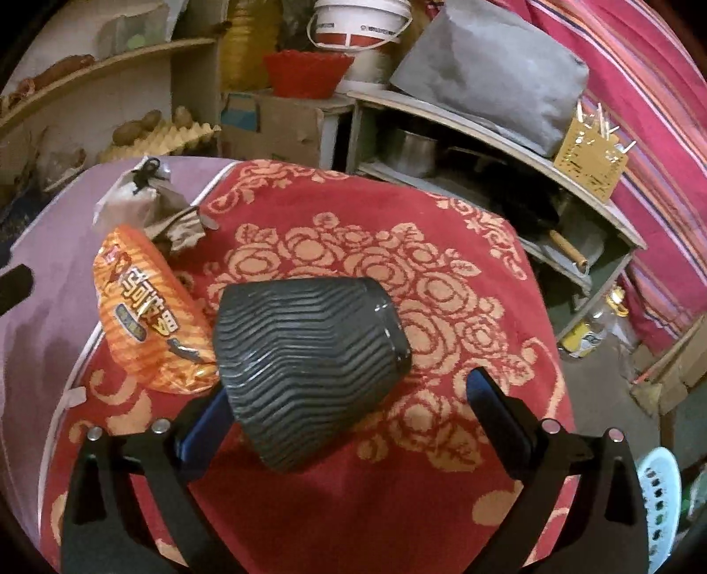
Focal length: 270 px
**Question:** Going by depth from the camera, is the orange snack wrapper the nearer one relative to the spot at (302, 183)?
**Answer:** Yes

**Question:** How much is the distance from the spot at (462, 504) to the spot at (401, 178)?
**Answer:** About 68.3 centimeters

**Question:** What's the depth to the spot at (164, 192)?
**Answer:** About 13.6 centimeters

**Question:** Where in the image do you see a black ribbed paper cup, and how far from the camera (in cm)?
**Answer:** (305, 375), 9.4 centimeters

